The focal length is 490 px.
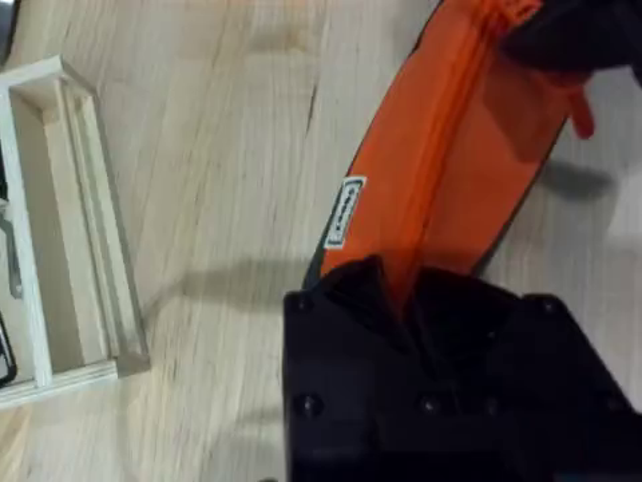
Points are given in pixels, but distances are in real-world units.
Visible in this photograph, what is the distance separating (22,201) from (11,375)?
0.333 feet

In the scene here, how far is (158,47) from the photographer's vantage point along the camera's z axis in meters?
0.308

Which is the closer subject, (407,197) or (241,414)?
(407,197)

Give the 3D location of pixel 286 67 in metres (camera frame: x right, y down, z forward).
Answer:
(-0.021, -0.107, 0.301)

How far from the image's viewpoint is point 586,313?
27.1 cm

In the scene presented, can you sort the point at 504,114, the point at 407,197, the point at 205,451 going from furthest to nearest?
the point at 205,451, the point at 504,114, the point at 407,197

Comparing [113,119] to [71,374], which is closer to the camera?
[71,374]

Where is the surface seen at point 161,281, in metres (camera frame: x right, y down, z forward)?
(-0.095, 0.024, 0.283)

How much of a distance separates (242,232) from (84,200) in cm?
9.6

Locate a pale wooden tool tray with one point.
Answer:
(11,241)

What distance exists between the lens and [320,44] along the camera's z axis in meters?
0.303

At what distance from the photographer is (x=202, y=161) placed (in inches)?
11.58

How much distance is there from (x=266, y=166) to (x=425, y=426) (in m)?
0.206

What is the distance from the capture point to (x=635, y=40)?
133 millimetres

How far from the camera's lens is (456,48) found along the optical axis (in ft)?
0.654

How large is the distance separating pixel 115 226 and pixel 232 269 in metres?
0.074

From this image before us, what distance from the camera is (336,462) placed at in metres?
0.107

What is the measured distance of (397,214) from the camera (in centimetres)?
19.2
